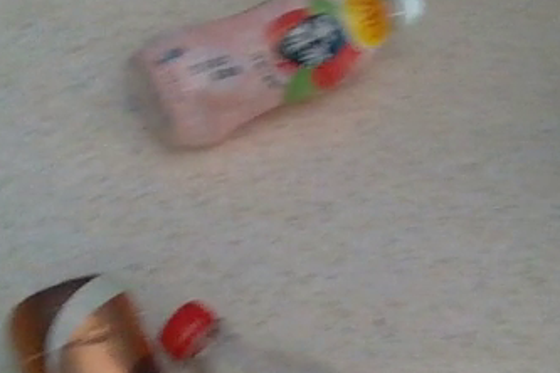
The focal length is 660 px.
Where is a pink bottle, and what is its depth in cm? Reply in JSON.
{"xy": [214, 74], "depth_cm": 37.5}
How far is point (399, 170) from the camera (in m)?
0.440
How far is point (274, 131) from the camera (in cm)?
43.3
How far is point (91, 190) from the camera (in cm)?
38.3
